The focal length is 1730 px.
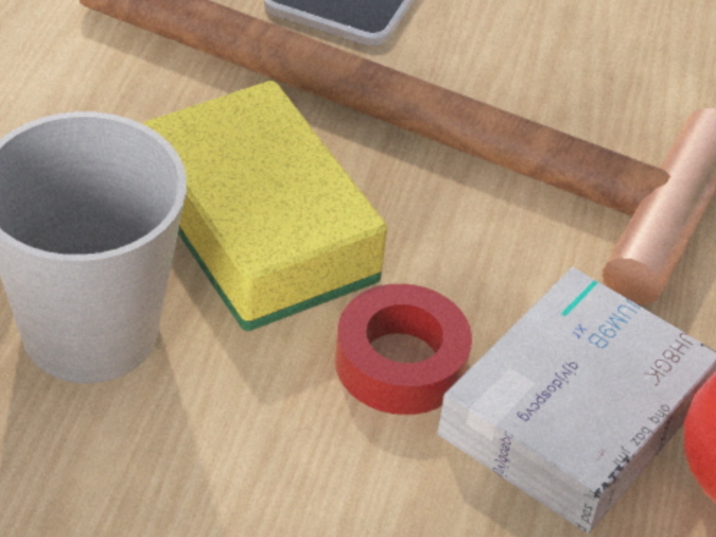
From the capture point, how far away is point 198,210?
0.735m

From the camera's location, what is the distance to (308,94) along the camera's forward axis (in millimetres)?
841

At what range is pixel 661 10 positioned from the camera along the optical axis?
2.963 ft

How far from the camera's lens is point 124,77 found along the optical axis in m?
0.840

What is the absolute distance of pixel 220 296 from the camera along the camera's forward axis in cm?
74.7

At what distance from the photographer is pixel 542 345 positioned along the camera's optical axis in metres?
0.706

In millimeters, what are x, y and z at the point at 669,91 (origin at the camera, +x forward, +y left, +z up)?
(860, -153, 87)

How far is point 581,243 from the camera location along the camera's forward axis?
0.785 meters

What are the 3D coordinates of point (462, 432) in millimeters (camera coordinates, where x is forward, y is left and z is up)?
(693, -42, -65)

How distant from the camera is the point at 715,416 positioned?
0.660 metres

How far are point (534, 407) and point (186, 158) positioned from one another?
190 mm

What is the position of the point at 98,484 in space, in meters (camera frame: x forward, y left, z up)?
(0.677, 0.102, -0.085)

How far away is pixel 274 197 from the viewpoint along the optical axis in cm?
74.1
